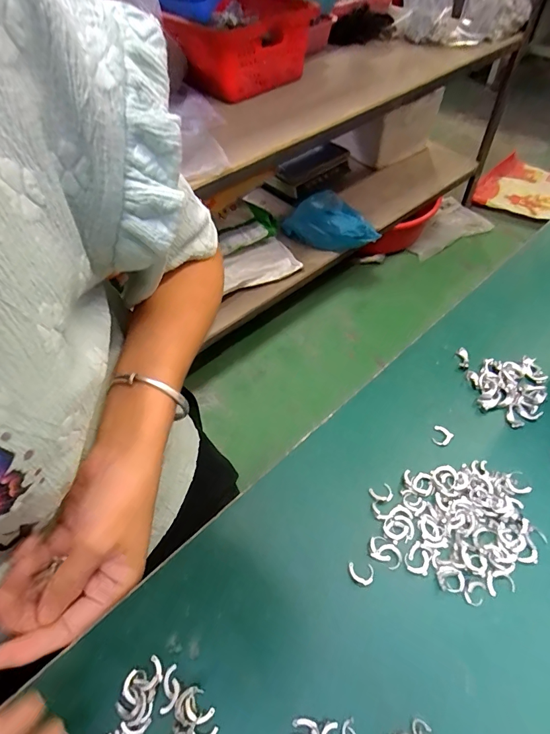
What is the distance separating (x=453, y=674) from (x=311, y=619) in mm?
76

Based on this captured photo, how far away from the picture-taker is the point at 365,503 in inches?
9.91

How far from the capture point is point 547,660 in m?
0.20

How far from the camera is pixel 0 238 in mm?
151

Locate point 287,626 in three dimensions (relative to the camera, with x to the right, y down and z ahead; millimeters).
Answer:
(7, 144, 217)

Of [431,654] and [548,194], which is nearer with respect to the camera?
[431,654]

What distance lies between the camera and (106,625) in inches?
8.55

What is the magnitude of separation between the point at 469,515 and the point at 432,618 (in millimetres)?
63

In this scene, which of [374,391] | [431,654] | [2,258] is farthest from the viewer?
[374,391]

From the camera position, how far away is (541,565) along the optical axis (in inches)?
8.98

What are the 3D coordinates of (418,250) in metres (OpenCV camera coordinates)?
(0.531, -0.431, 1.437)

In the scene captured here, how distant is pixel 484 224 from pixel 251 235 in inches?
36.48

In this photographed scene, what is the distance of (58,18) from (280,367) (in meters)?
1.08

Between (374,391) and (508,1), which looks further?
(508,1)

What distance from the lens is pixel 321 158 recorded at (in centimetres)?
133.4

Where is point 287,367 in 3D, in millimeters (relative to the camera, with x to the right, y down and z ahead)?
(40, 3, 1220)

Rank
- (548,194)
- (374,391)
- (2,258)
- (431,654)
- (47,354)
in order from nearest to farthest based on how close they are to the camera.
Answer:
(2,258), (47,354), (431,654), (374,391), (548,194)

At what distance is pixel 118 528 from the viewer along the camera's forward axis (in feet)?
0.74

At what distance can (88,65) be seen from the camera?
17.3 centimetres

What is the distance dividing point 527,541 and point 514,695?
0.254 feet

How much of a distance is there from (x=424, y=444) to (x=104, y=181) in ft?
0.84

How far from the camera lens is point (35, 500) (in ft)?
0.65

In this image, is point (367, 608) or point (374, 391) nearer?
point (367, 608)
